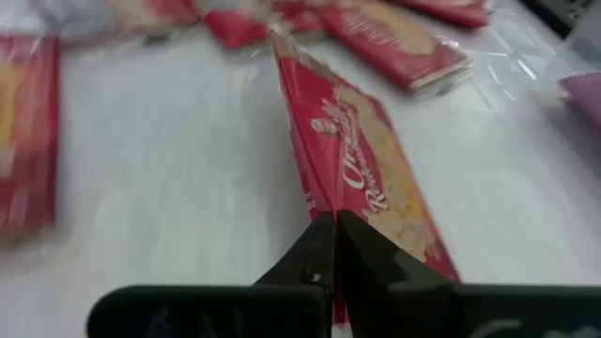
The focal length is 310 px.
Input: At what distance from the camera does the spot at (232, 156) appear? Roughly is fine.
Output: Around 18cm.
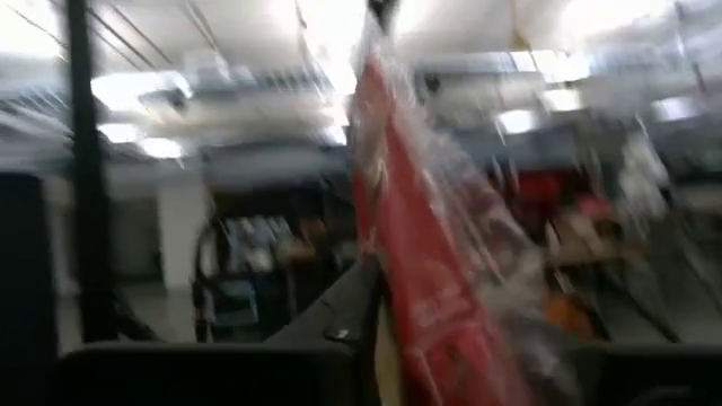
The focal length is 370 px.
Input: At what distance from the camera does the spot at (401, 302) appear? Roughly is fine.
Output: Around 9cm.
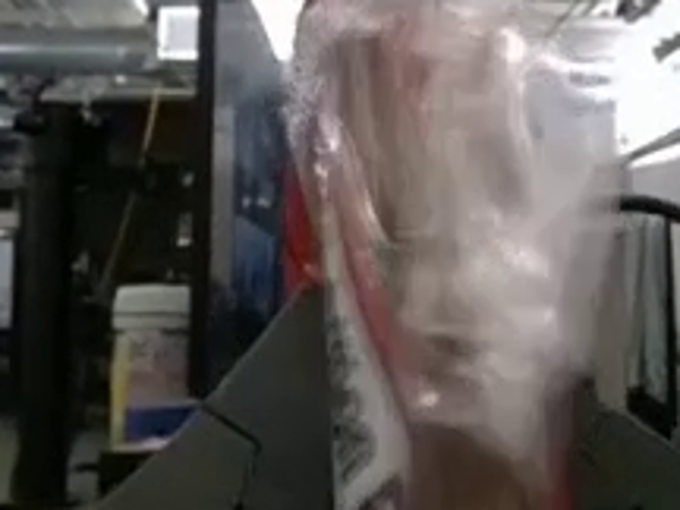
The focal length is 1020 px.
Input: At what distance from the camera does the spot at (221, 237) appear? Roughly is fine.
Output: Around 92cm.
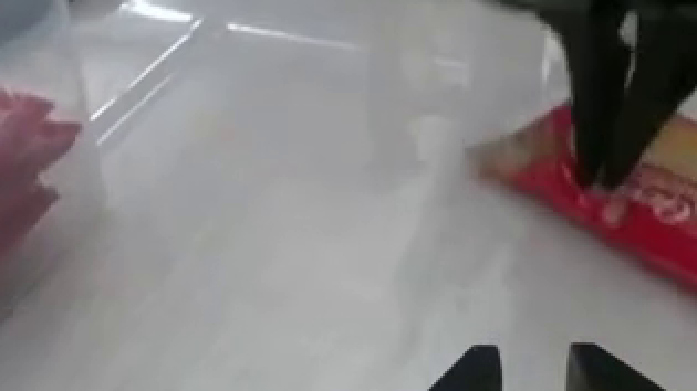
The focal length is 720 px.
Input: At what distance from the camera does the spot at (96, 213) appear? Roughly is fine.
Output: Around 34cm.
